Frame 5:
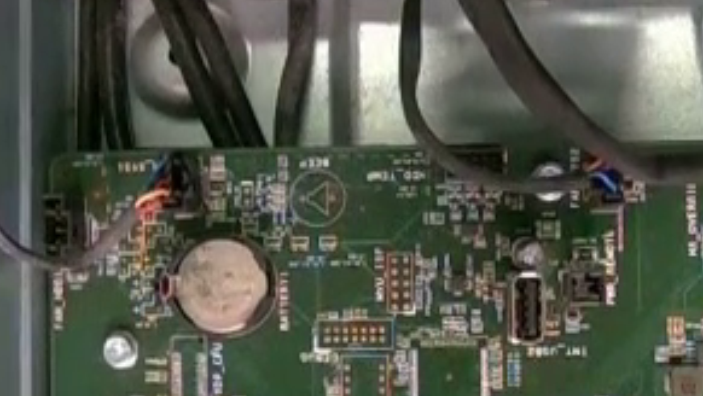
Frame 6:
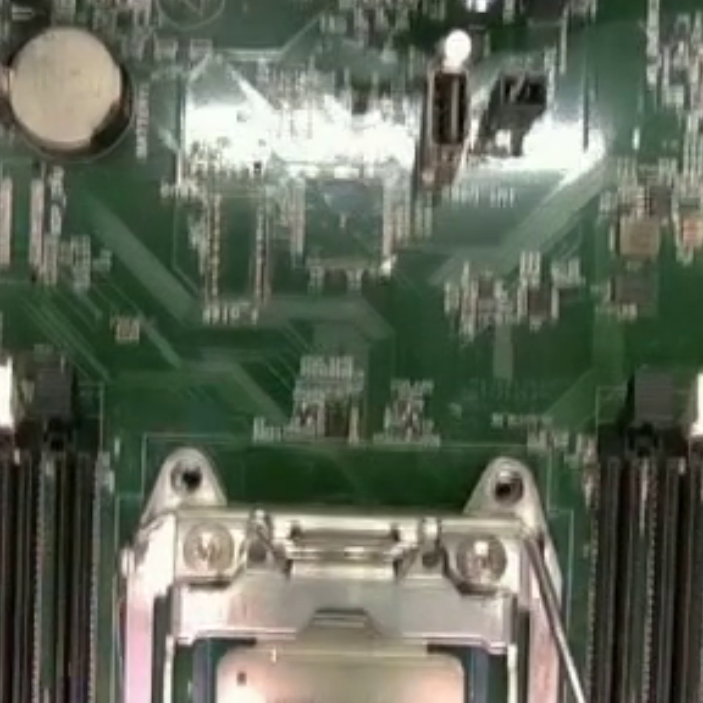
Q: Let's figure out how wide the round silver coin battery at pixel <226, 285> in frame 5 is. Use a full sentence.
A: The width of the round silver coin battery at pixel <226, 285> in frame 5 is 2.2 centimetres.
